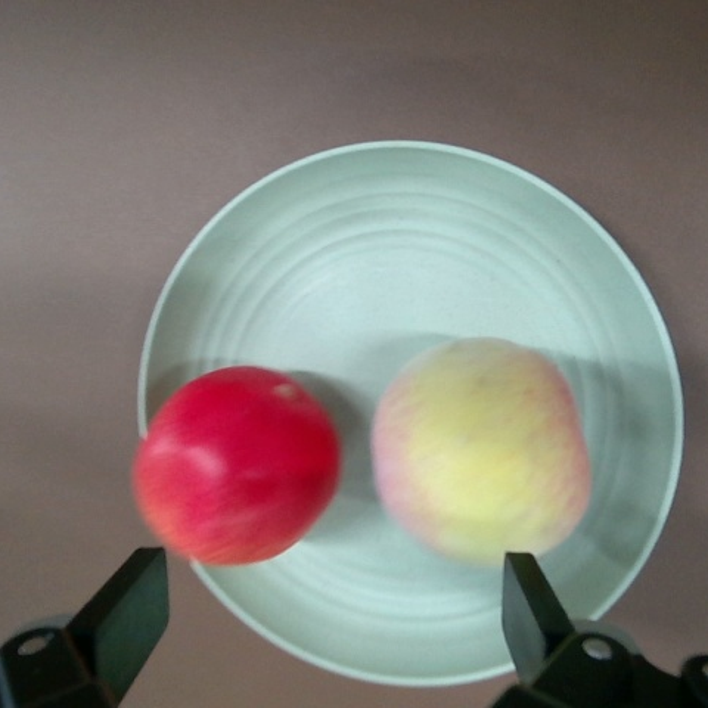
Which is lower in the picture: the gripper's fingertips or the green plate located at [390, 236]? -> the gripper's fingertips
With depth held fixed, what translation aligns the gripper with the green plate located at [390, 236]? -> 0.017 metres right, 0.101 metres up
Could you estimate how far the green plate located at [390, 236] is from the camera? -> 0.249 metres
